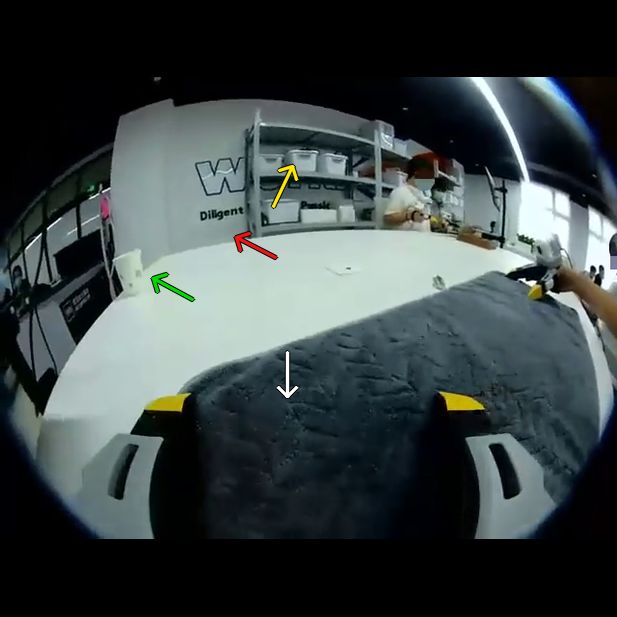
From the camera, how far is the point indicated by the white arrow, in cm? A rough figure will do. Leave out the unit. 11
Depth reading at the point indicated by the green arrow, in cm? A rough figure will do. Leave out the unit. 38
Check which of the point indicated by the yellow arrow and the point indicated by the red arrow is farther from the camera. point indicated by the red arrow
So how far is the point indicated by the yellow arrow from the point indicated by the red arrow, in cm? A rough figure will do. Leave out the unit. 108
